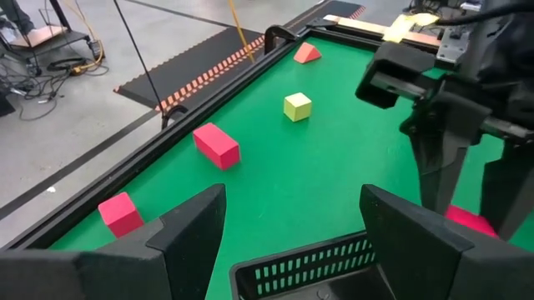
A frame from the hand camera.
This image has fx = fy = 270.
How far do I shift left or right to line up with the pink block near column 481, row 223, in millimeters? No need to be exact. Right by 129 millimetres
Report the pink block near column 481, row 223's offset above or below the gripper's aim line in the gripper frame. Measure in millimeters. No need to be exact. Down by 48 millimetres
For the next grasp on the red block near column 215, row 144, shift left or shift right? Left
